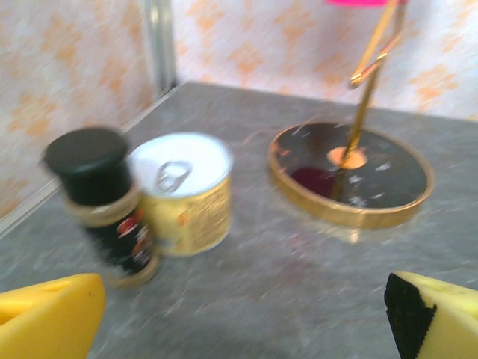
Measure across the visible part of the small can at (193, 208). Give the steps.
True size ~ 9.5 cm
Edge pixels: (175, 133), (204, 250)
Size in the image = sqrt((204 - 175)**2 + (250 - 133)**2) = 121 px
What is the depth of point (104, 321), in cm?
18.0
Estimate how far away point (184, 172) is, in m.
0.201
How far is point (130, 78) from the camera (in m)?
0.460
